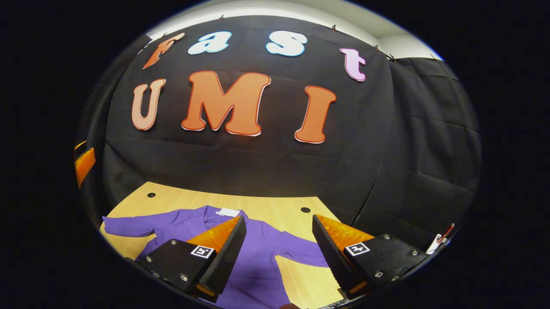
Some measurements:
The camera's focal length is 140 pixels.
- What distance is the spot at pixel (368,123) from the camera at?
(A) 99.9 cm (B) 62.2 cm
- B
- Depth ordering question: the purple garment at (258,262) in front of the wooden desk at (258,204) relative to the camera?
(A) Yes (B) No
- A
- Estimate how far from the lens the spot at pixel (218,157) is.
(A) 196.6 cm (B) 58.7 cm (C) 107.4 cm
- B
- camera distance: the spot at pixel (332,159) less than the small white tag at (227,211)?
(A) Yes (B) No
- B
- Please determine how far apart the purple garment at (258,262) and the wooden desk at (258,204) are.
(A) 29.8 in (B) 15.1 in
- B
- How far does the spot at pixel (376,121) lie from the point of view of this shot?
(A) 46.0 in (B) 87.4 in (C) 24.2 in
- C
